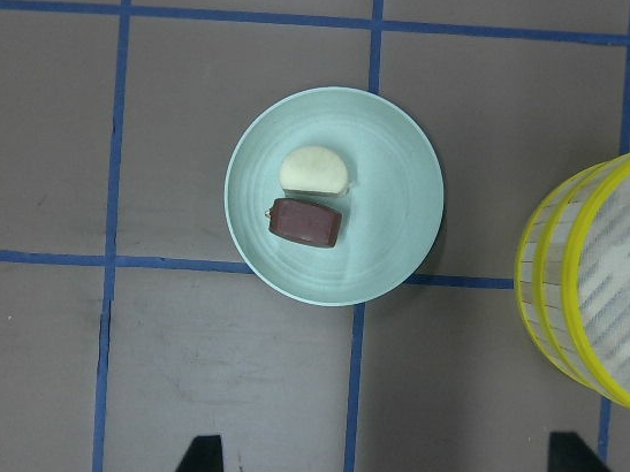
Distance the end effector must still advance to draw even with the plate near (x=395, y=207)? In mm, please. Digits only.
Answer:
359
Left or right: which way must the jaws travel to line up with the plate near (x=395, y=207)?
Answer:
right
